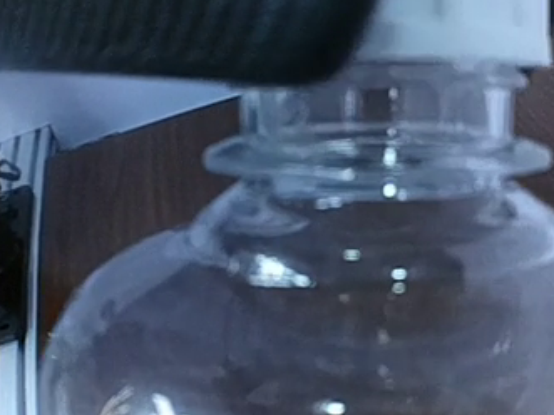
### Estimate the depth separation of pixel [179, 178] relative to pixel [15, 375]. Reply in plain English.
The camera's distance to pixel [179, 178] is greater than its distance to pixel [15, 375] by 0.140 m.

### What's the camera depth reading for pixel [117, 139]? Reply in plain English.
The photo places pixel [117, 139] at a depth of 0.633 m.

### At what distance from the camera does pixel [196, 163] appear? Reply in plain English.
The range from the camera to pixel [196, 163] is 0.577 m.

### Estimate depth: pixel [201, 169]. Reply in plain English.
Pixel [201, 169] lies at roughly 0.568 m from the camera.

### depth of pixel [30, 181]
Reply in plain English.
The distance from the camera to pixel [30, 181] comes out to 0.606 m.

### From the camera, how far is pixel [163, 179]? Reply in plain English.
In this image, the depth of pixel [163, 179] is roughly 0.568 m.

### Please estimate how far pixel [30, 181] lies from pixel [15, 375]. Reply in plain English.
distance from pixel [30, 181] to pixel [15, 375] is roughly 0.252 m

